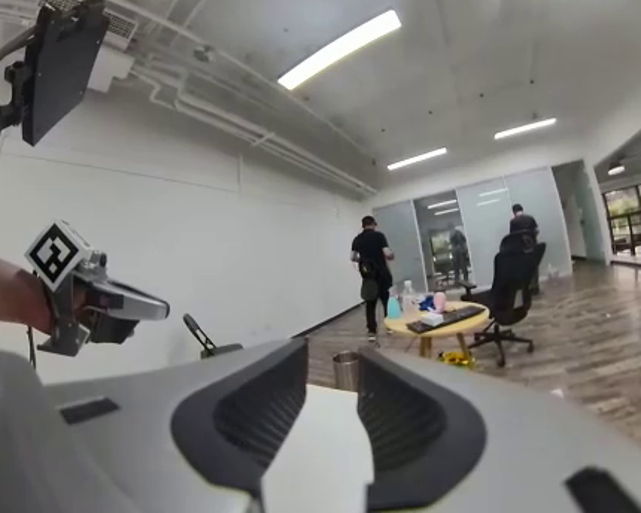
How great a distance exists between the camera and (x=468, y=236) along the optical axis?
176.03 inches

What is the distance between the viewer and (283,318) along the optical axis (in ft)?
10.66

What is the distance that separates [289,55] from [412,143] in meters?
3.80

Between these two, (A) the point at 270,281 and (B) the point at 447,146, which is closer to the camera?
(A) the point at 270,281

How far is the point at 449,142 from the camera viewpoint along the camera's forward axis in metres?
4.72

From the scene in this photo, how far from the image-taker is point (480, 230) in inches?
169.61

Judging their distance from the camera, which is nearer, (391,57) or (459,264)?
(391,57)

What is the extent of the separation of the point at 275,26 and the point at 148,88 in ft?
5.39

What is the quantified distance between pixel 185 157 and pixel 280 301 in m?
2.30

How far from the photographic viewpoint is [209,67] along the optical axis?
183.3cm

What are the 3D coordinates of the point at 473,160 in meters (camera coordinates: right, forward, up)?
(3.533, 4.230, 2.157)

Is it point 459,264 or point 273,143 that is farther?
point 459,264

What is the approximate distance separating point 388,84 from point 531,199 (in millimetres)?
3870

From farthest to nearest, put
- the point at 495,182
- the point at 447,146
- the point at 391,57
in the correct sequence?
the point at 447,146, the point at 495,182, the point at 391,57

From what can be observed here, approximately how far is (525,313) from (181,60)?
13.305 feet

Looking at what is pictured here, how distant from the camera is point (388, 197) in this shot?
558.8 centimetres

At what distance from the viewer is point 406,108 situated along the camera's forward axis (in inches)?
140.73

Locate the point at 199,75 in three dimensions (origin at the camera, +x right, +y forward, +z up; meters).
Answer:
(-1.350, 1.806, 1.909)

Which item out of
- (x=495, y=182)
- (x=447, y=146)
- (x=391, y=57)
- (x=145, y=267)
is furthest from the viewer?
(x=447, y=146)

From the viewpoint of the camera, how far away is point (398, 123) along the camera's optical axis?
4.05 metres

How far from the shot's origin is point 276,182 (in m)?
3.49

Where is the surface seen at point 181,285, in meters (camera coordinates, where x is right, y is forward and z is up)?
(-1.454, 2.165, -0.327)

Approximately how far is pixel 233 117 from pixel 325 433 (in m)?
2.76
